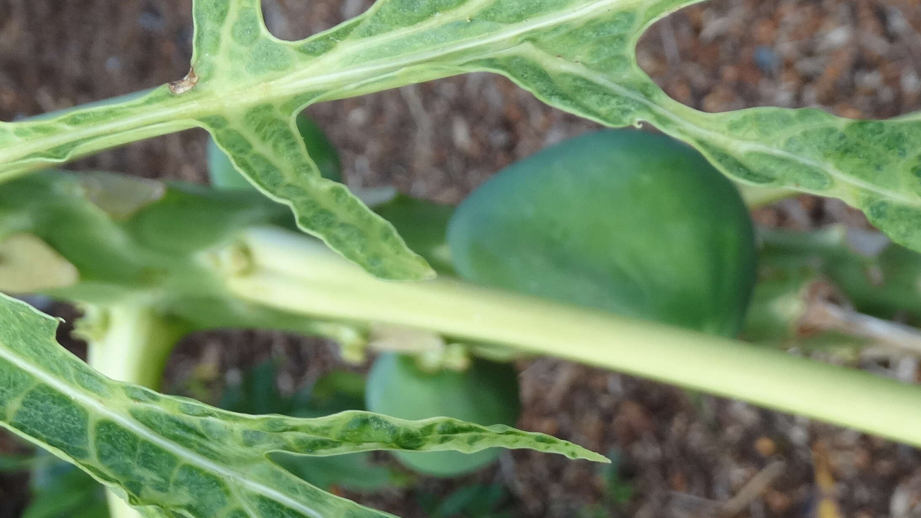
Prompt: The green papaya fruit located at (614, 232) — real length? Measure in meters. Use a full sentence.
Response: The maximum extent of the green papaya fruit located at (614, 232) is roughly 0.110 m.

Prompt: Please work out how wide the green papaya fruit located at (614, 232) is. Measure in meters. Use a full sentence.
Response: Width-wise, the green papaya fruit located at (614, 232) comes in at 0.064 m.

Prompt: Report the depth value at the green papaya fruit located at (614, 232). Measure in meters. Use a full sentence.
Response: The distance from the camera to the green papaya fruit located at (614, 232) comes out to 0.633 m.

